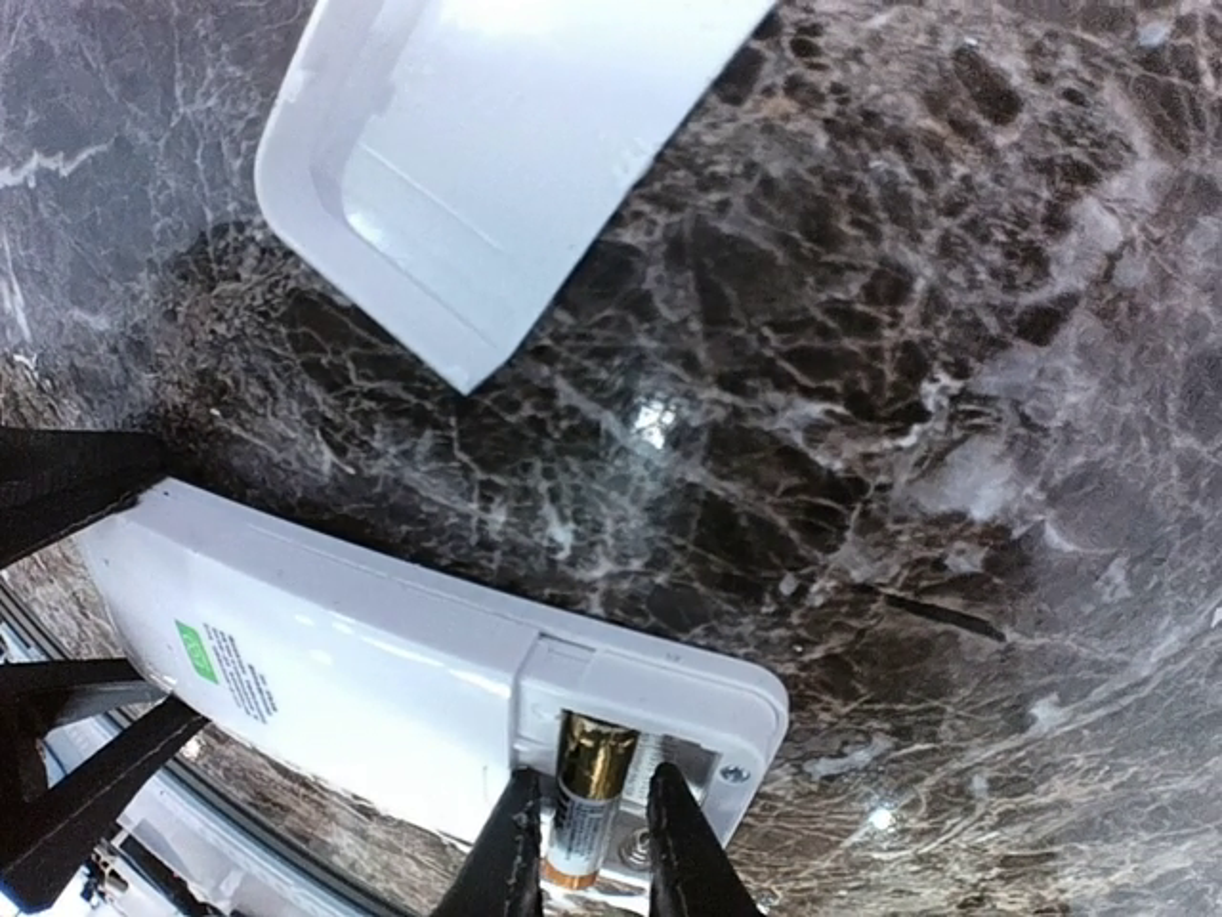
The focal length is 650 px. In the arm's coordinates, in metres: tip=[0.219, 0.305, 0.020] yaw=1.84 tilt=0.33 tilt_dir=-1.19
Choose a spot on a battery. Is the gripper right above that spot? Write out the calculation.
Battery: pixel (596, 749)
Spot straight below the gripper: (595, 792)
Error right in the image ≈ 0.002 m
Error up in the image ≈ 0.018 m
Image right, in the arm's axes = (cos(yaw), sin(yaw)) = (cos(1.84), sin(1.84)) = (-0.266, 0.964)
Image up, in the arm's axes = (-sin(yaw), cos(yaw)) = (-0.964, -0.266)
Move = error right × image right + error up × image up = 0.002 × (-0.266, 0.964) + 0.018 × (-0.964, -0.266) = (-0.018, -0.003) m
Goal = tip + move = (0.219, 0.305) + (-0.018, -0.003) = (0.201, 0.302) m
Distance to move = √((-0.018)² + (-0.003)²) = 0.018 m
Lined up (within 0.02 m)? 0.018 < 0.02, so yes
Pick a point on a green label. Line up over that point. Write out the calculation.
Green label: pixel (193, 640)
Spot straight below the gripper: (595, 792)
Error right in the image ≈ -0.075 m
Error up in the image ≈ 0.013 m
Image right, in the arm's axes = (cos(yaw), sin(yaw)) = (cos(1.84), sin(1.84)) = (-0.266, 0.964)
Image up, in the arm's axes = (-sin(yaw), cos(yaw)) = (-0.964, -0.266)
Move = error right × image right + error up × image up = -0.075 × (-0.266, 0.964) + 0.013 × (-0.964, -0.266) = (0.007, -0.076) m
Goal = tip + move = (0.219, 0.305) + (0.007, -0.076) = (0.226, 0.229) m
Distance to move = √(0.007² + (-0.076)²) = 0.076 m
Lined up to begin with (within 0.02 m)? 0.076 ≥ 0.02, so no
